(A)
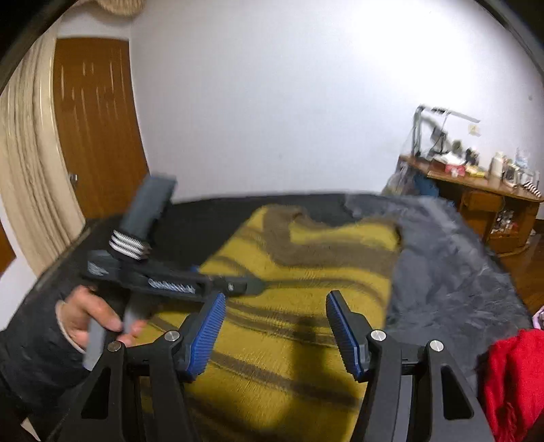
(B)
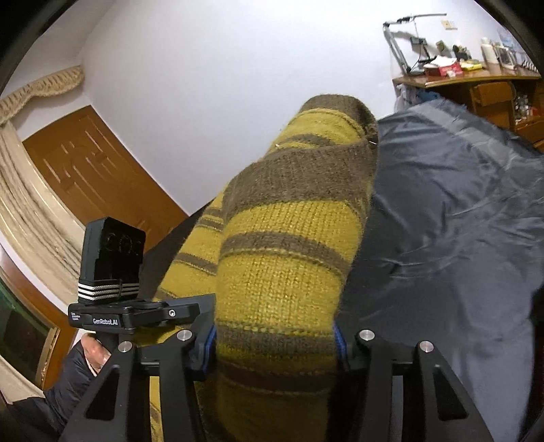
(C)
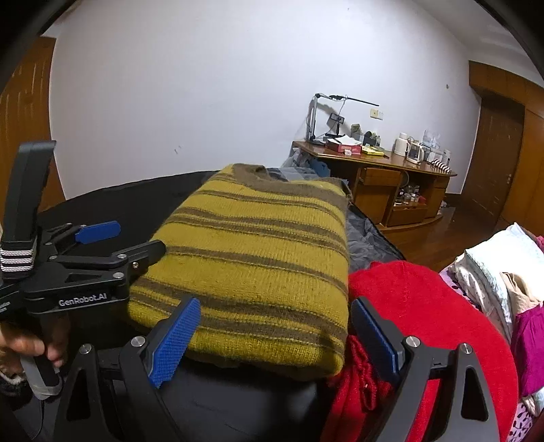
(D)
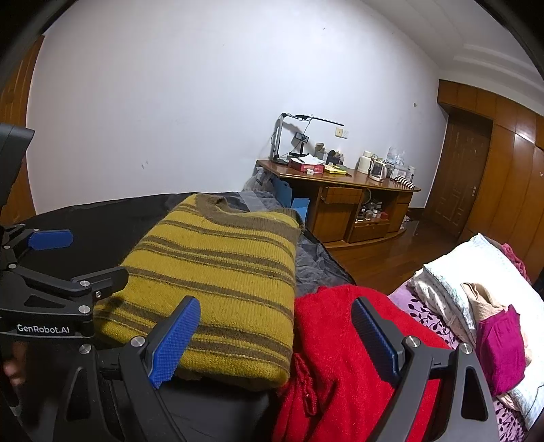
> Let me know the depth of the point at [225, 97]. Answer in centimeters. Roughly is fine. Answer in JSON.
{"answer_cm": 143}
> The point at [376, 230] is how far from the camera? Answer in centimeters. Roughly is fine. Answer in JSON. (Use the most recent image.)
{"answer_cm": 202}
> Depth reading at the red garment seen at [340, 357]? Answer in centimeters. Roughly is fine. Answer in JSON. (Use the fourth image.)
{"answer_cm": 17}
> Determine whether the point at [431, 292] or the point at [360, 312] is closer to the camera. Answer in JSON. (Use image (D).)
{"answer": "point at [360, 312]"}
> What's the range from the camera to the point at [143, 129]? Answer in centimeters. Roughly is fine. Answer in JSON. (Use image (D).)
{"answer_cm": 123}
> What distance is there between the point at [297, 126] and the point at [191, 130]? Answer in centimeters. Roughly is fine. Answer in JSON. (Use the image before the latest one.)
{"answer_cm": 91}
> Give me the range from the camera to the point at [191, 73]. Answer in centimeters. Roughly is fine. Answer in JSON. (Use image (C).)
{"answer_cm": 116}
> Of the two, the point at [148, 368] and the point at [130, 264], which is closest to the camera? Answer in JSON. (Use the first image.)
{"answer": "point at [148, 368]"}
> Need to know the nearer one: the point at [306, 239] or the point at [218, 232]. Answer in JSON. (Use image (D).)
{"answer": "point at [218, 232]"}
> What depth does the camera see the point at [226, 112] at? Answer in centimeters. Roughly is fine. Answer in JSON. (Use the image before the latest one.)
{"answer_cm": 143}
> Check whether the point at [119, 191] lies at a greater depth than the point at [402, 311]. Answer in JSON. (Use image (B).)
{"answer": true}
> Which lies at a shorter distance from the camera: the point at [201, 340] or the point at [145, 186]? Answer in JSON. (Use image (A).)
{"answer": "point at [201, 340]"}
